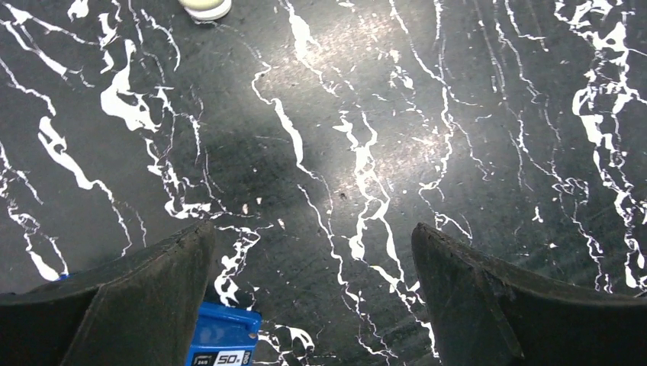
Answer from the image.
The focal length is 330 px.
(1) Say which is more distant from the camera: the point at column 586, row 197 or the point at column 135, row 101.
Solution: point at column 586, row 197
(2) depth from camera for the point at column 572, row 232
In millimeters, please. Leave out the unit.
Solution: 289
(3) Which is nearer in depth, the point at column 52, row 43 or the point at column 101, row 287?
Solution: point at column 101, row 287
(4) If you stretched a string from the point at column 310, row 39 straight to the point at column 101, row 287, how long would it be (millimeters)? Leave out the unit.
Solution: 200
